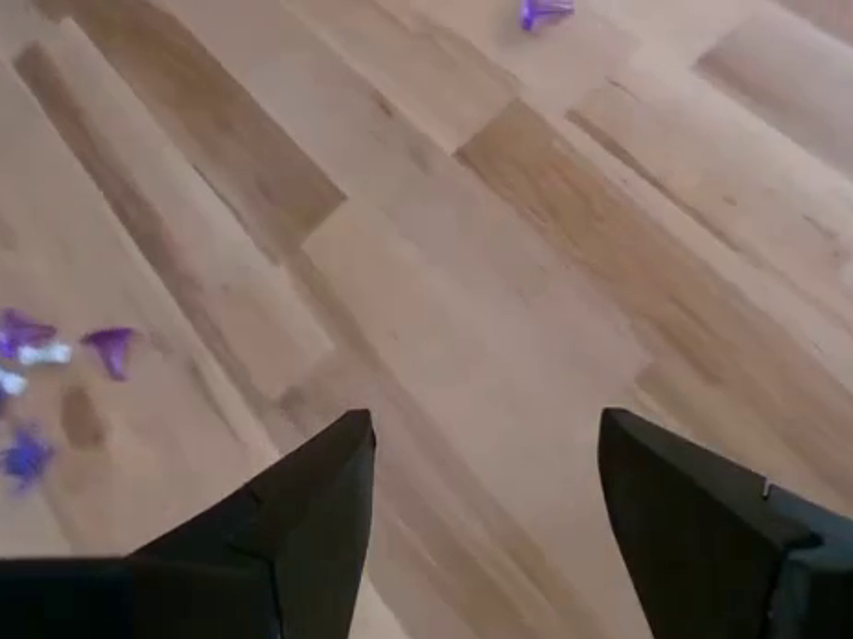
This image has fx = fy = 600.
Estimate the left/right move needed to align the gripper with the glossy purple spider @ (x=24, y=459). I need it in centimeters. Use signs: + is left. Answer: 19.3
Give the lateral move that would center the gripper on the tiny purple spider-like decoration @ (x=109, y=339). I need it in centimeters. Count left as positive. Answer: 15.9
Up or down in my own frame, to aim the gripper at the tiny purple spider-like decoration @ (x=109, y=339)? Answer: down
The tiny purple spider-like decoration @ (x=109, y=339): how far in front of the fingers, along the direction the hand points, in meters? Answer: 0.152
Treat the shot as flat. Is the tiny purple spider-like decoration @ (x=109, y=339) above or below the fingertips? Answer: above
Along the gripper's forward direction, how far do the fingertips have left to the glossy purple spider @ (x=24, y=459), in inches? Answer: 5.0
